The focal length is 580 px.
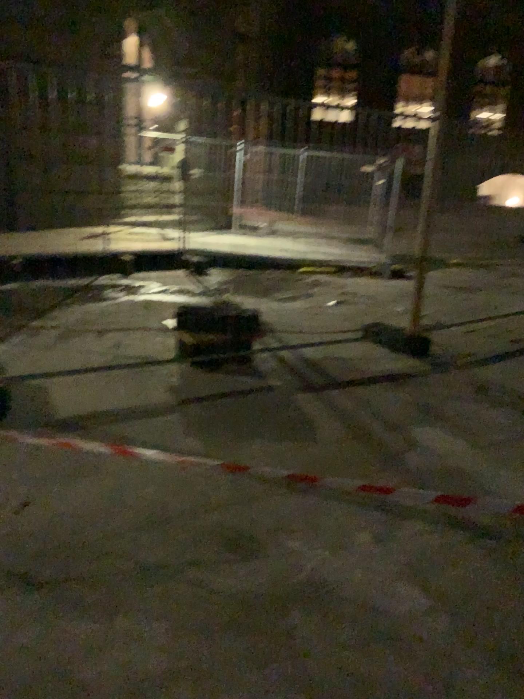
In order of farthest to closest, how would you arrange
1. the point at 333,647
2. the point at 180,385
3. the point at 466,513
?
the point at 180,385
the point at 466,513
the point at 333,647

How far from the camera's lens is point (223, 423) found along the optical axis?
3.38m

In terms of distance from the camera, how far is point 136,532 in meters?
2.31

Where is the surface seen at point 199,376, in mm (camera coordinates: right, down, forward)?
(-434, 246, 4086)

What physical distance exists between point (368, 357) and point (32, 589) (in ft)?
10.6

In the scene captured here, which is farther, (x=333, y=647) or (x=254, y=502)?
(x=254, y=502)

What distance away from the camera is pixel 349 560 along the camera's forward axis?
220 centimetres

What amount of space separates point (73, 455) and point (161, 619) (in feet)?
4.09

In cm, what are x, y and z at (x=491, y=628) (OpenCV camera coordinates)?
(75, 94, 190)

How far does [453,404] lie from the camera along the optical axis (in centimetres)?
383

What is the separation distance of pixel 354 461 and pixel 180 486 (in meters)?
0.91

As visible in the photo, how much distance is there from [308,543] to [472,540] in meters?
0.67

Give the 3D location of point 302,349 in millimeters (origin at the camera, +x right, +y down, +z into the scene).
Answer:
(345, 63, 4766)

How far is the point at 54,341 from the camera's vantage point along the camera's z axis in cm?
469

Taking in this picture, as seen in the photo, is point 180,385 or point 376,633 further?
point 180,385

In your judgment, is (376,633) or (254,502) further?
(254,502)

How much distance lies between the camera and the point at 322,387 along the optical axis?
3984 millimetres

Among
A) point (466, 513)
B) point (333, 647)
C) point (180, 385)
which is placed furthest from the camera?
point (180, 385)

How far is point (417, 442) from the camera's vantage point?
323 centimetres

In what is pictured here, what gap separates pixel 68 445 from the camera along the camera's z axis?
9.85 ft

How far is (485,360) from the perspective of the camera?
15.6 feet

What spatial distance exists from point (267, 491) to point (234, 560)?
53cm

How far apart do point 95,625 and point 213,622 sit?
368mm
